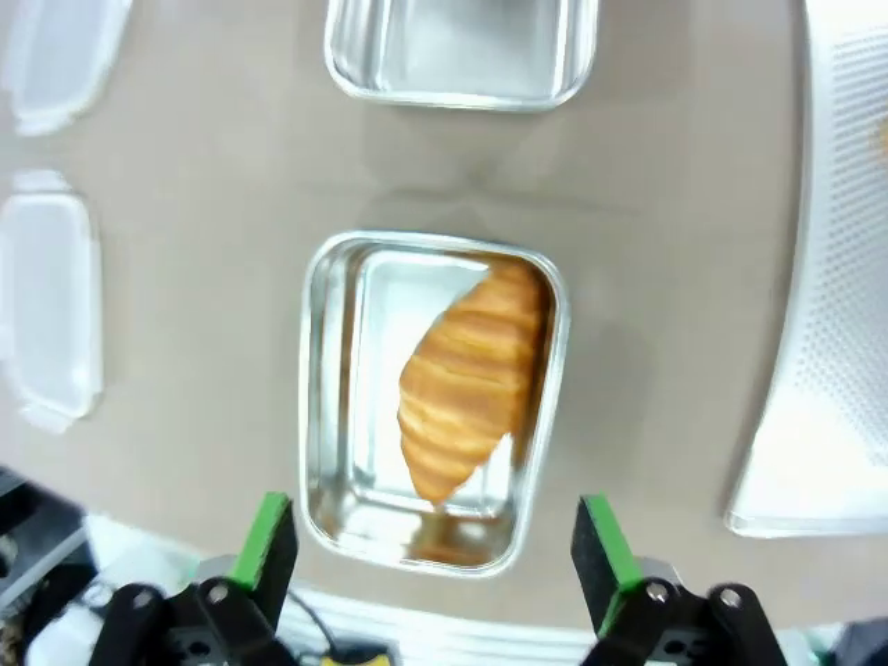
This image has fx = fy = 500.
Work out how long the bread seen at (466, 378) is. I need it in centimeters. 13.4 cm
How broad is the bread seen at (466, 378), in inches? 2.6 in
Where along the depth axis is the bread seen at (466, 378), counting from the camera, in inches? 9.9 in
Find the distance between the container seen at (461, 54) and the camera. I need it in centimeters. 24.5 cm
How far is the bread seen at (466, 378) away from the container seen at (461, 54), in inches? 6.9 in
